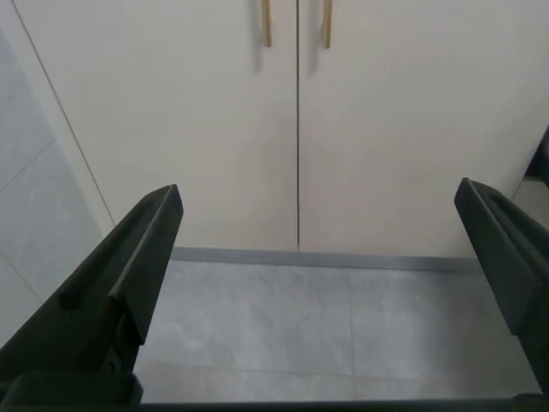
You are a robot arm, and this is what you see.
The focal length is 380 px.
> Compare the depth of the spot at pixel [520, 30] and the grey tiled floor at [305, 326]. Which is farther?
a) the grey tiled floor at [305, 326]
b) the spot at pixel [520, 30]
a)
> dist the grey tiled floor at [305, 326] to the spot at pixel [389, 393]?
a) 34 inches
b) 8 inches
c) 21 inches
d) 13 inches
b)
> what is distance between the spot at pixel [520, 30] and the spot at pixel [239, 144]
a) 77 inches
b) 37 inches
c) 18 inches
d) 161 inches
c)
